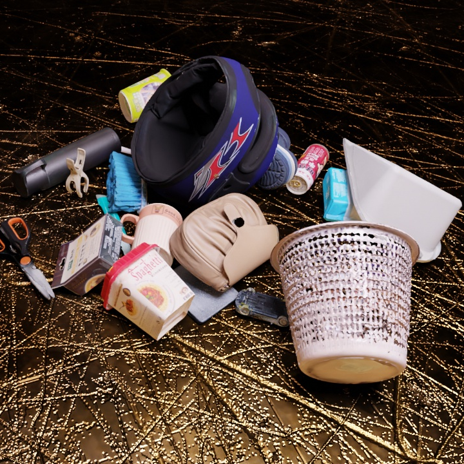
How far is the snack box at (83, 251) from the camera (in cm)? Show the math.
Edge pixels: (51, 285), (121, 234)
Physical size across the view ~ 15.4 cm
Size in the image = sqrt((121 - 51)**2 + (285 - 234)**2) = 87 px
Focal length ~ 590 px
Distance = focal length * physical size / size in the image = 590 * 15.4 / 87 = 104.4 cm
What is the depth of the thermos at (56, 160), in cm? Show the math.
Edge pixels: (15, 187), (118, 137)
Physical size across the view ~ 24.3 cm
Size in the image = sqrt((118 - 15)**2 + (187 - 137)**2) = 114 px
Distance = focal length * physical size / size in the image = 590 * 24.3 / 114 = 125.8 cm
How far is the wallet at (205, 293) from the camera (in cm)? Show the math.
Edge pixels: (173, 269), (237, 296)
Physical size across the view ~ 12.2 cm
Size in the image = sqrt((237 - 173)**2 + (296 - 269)**2) = 69 px
Distance = focal length * physical size / size in the image = 590 * 12.2 / 69 = 104.3 cm
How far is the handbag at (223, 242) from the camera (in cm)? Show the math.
Edge pixels: (182, 266), (256, 203)
Physical size across the view ~ 17.4 cm
Size in the image = sqrt((256 - 182)**2 + (266 - 203)**2) = 97 px
Distance = focal length * physical size / size in the image = 590 * 17.4 / 97 = 105.8 cm
